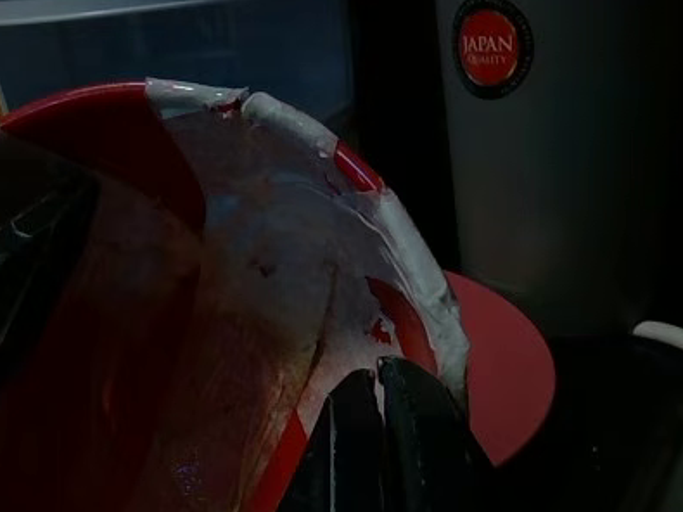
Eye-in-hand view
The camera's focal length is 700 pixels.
Question: Quick one: depth of pixel [19, 243]?
Answer: 0.137 m

Question: Quick check: how far is pixel [350, 45] from pixel [178, 286]?
Answer: 0.333 m

Question: the depth at pixel [178, 286]?
Answer: 0.173 m

Question: Give the depth of pixel [471, 123] relative to the camera.
Answer: 0.359 m

Question: the depth at pixel [350, 45]?
Answer: 0.468 m

Question: Find the distance between pixel [524, 237] and the camera.
Answer: 0.364 m

Question: Range to pixel [474, 83]?
Answer: 0.347 m

